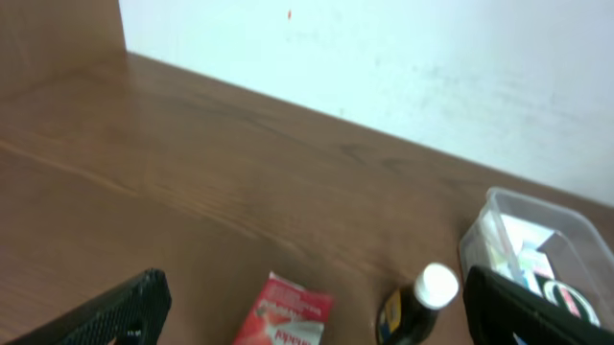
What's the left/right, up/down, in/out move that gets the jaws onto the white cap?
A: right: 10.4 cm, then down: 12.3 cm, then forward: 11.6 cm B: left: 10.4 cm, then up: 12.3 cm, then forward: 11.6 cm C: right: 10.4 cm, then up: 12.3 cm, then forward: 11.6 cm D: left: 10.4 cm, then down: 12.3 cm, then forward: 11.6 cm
A
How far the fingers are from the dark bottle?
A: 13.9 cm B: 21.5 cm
B
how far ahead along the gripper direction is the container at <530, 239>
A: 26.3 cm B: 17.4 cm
A
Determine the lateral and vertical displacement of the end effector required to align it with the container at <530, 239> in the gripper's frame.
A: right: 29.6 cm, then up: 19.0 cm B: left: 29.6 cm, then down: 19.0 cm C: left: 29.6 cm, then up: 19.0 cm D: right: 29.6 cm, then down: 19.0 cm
D
